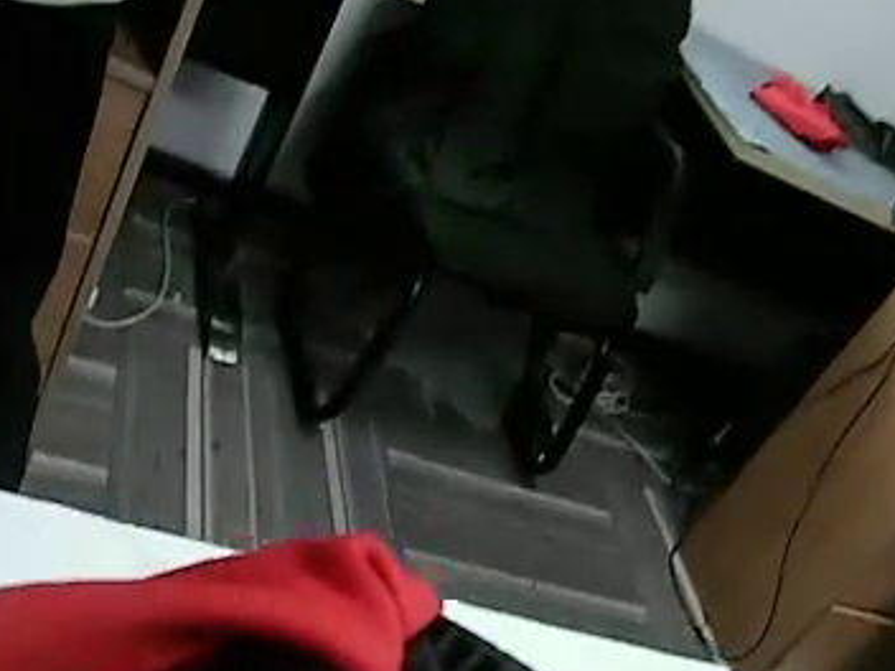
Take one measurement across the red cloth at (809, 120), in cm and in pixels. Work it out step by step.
Real span ≈ 17.6 cm
Endpoints: (767, 82), (841, 149)
Span in the image = sqrt((841 - 767)^2 + (149 - 82)^2) = 100 px
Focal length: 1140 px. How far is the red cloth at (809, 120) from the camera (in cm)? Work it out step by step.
Distance = focal length * real span / span in the image = 1140 * 17.6 / 100 = 200.6 cm
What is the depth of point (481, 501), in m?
1.883
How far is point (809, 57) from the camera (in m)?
2.248
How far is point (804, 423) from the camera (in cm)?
196.1
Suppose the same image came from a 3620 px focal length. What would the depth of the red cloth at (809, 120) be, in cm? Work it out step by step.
Distance = focal length * real span / span in the image = 3620 * 17.6 / 100 = 637.1 cm
